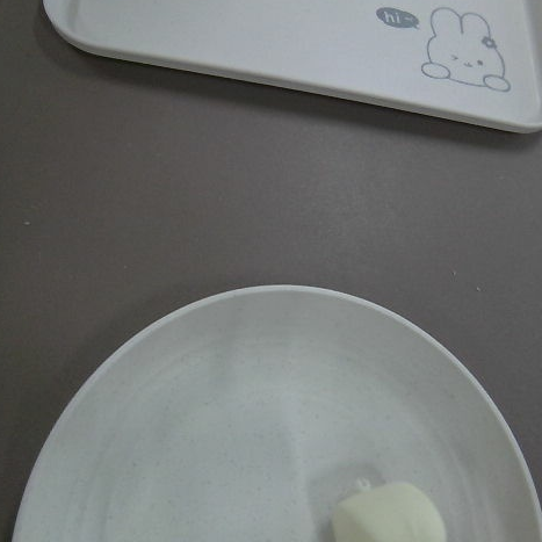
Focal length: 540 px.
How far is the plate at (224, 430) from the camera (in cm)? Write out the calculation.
Real size: about 17.6 cm
Opposite edges: (59, 418), (501, 418)
Apparent size = 501 - 59 = 442 px
Depth = focal length * real size / apparent size = 540 * 17.6 / 442 = 21.5 cm
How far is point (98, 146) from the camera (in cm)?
27.0
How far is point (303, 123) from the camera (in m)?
0.301
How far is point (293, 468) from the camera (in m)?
0.228
